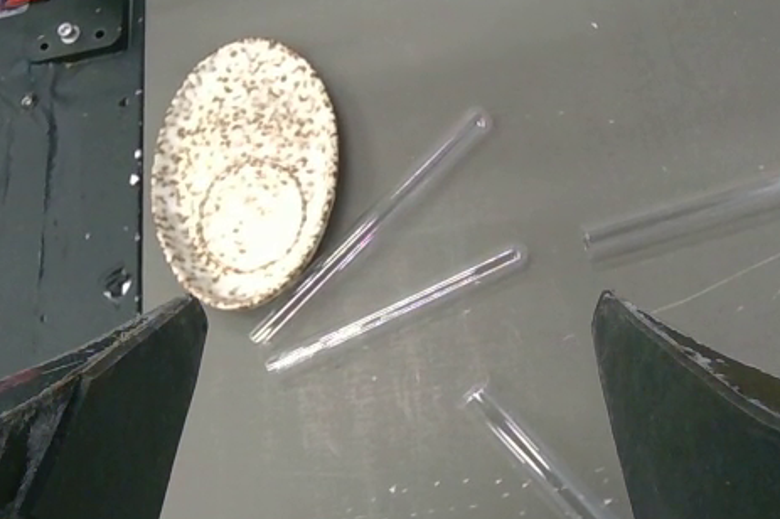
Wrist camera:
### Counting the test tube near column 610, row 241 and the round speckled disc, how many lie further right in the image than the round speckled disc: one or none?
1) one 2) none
1

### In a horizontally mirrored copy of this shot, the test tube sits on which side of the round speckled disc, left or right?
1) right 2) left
2

